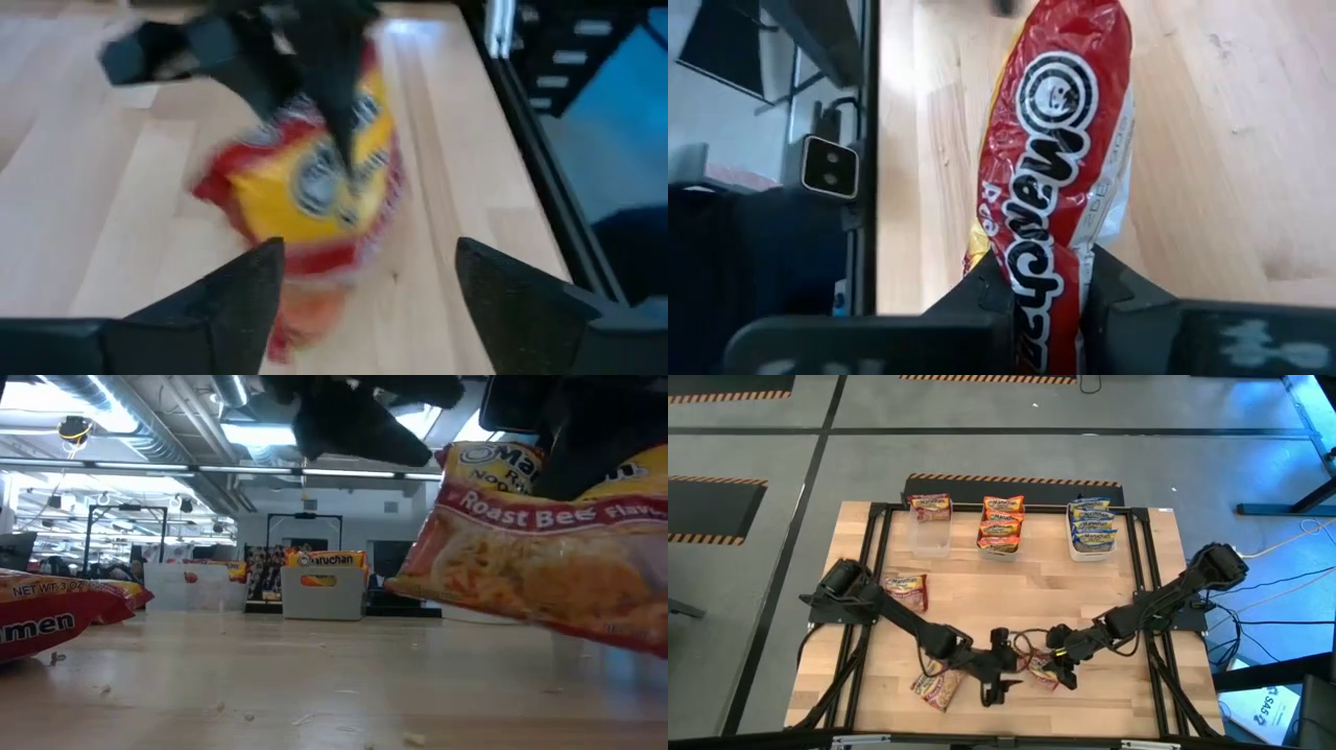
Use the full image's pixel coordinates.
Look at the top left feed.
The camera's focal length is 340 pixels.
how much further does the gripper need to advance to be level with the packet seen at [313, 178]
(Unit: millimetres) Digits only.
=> 46
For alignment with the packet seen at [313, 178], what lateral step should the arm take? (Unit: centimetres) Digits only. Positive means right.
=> -2.1
